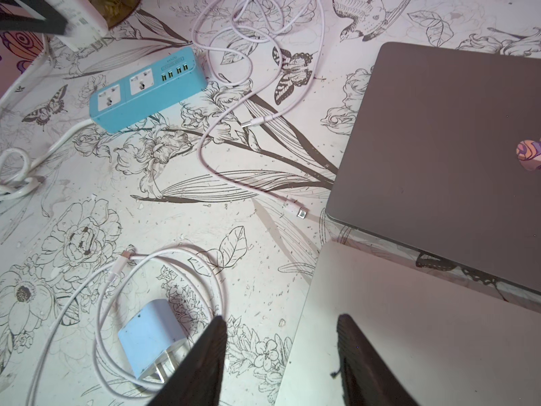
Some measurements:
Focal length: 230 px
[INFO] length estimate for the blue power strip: 0.156 metres.
